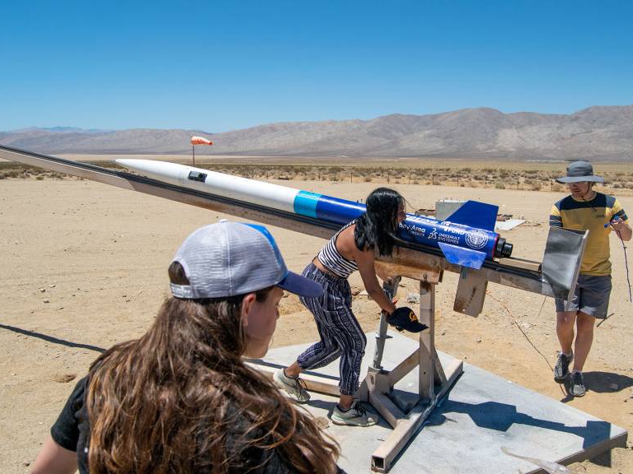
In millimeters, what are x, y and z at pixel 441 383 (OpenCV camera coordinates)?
(1006, 1185, 4442)

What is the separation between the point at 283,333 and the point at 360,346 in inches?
105

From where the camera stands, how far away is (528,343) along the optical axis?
241 inches

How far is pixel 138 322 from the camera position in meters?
6.52

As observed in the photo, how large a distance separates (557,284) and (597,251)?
4.40 feet

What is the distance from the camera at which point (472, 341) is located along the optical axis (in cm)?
622

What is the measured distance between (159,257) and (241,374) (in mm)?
8755

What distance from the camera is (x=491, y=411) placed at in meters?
4.22

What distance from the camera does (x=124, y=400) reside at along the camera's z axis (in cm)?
129

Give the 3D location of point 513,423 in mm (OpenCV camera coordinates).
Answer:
(1457, 1378, 4058)

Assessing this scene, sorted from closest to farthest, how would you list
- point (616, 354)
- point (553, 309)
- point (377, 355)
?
point (377, 355) → point (616, 354) → point (553, 309)

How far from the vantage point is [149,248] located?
10.3 meters

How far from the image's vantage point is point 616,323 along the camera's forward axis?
6.66 metres

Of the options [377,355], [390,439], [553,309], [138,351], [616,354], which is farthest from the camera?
[553,309]

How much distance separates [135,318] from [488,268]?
452 centimetres

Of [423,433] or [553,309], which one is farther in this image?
[553,309]

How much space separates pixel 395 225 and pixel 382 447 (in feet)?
4.63

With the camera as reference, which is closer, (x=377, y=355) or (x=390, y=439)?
(x=390, y=439)

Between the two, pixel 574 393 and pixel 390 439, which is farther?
pixel 574 393

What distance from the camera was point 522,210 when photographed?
16.5 meters

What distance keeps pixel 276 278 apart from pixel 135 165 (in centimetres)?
535

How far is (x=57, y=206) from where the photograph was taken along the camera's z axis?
15620mm

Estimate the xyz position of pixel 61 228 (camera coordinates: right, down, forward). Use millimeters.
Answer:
(-5526, -187, 12110)
